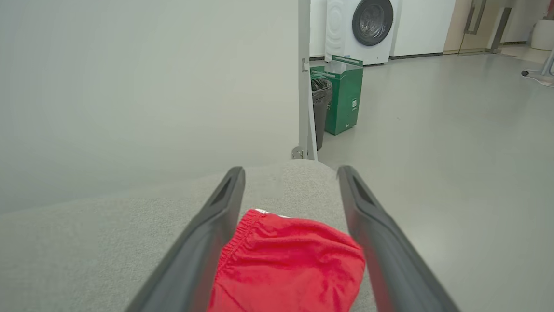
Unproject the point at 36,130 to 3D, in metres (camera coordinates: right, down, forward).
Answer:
(-0.559, -0.059, 0.546)

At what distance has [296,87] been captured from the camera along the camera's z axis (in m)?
0.632

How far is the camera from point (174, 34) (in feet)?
1.661

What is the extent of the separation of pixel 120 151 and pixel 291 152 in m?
0.464

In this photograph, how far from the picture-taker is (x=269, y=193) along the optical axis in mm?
328

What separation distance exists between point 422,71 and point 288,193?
92.07 inches

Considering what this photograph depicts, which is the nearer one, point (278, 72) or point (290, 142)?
point (278, 72)

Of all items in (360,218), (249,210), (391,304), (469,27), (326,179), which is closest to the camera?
(391,304)

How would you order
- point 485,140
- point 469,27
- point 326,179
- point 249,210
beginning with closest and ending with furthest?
point 249,210
point 326,179
point 485,140
point 469,27

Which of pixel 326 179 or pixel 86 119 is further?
pixel 86 119

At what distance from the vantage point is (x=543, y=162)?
3.329 feet

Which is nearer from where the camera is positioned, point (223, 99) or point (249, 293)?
point (249, 293)

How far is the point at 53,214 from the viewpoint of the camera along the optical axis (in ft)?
0.952

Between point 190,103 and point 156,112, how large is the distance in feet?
0.279

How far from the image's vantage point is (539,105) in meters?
1.512

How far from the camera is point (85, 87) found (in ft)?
1.715

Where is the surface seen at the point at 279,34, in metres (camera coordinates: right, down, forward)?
(0.007, -0.283, 0.553)

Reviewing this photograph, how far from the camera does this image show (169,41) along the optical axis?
20.17 inches

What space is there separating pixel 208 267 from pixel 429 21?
9.862 ft

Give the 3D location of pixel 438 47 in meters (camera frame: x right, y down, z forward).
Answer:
(1.693, -1.141, 2.406)

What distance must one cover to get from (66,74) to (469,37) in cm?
325.2

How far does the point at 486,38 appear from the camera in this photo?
2383mm

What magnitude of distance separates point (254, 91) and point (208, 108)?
0.123 metres
